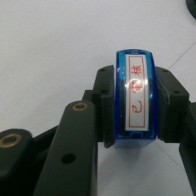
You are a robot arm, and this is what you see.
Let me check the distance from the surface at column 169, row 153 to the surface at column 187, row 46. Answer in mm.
95 mm.

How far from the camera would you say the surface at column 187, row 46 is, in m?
0.150 m.

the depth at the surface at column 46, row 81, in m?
0.147 m.

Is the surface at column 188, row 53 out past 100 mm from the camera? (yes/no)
Yes.

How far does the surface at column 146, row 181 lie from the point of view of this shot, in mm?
119 mm.

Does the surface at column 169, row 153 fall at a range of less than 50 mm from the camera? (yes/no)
No.

